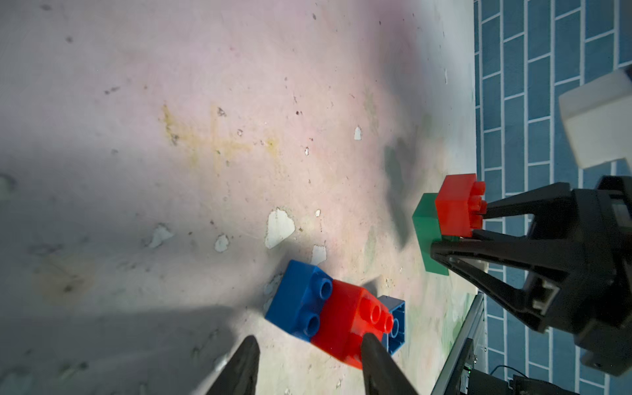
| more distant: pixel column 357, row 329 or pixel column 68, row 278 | pixel column 357, row 329 |
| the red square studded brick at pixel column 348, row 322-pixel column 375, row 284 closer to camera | the red square studded brick at pixel column 348, row 322 |
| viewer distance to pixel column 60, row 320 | 6.2 centimetres |
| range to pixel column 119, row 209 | 7.1 centimetres |
